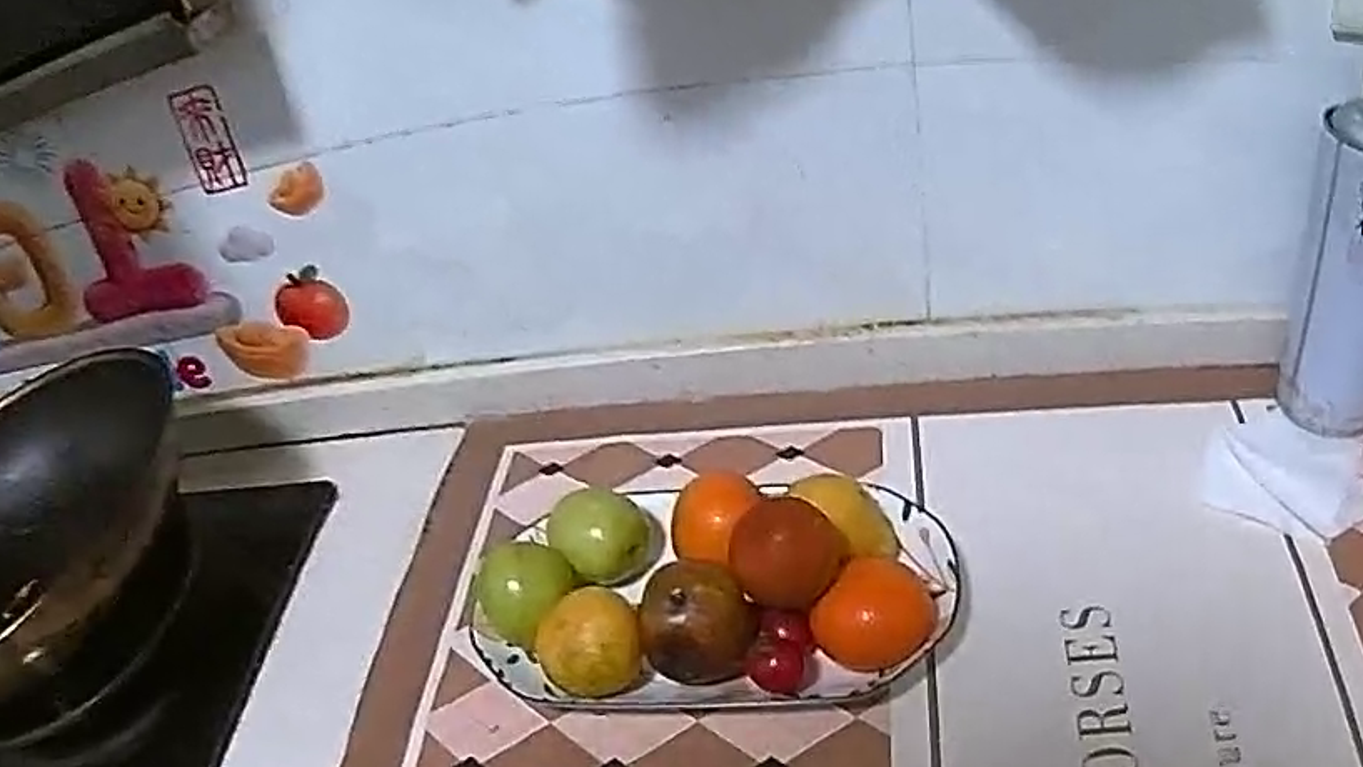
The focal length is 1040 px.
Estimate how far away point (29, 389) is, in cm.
62.7
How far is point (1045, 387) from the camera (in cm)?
69.9
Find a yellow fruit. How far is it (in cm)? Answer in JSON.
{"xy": [588, 642], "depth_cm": 51.0}
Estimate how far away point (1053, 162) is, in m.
0.607
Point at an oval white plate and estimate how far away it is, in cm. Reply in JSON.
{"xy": [936, 561], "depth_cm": 56.9}
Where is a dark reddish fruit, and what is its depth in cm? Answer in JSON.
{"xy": [696, 622], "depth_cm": 50.5}
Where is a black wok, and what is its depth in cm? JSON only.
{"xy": [9, 539], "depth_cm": 61.2}
